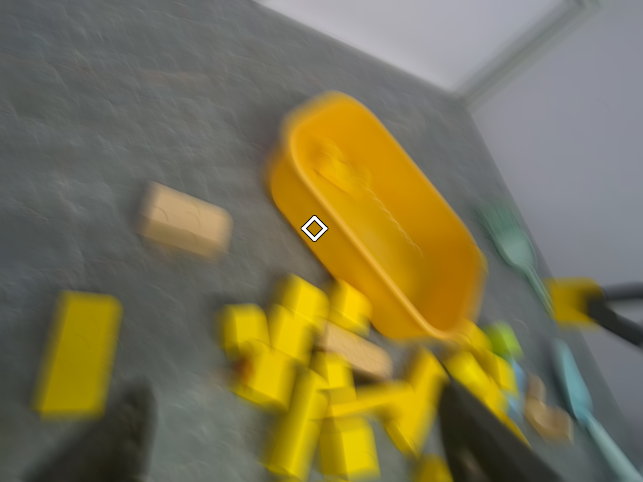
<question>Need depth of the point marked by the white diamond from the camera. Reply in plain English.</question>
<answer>Seen from the camera, the point marked by the white diamond lies at a depth of 0.307m.</answer>
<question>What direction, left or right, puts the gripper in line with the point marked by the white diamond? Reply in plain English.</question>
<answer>For alignment with the point marked by the white diamond, the direction of travel is right.</answer>
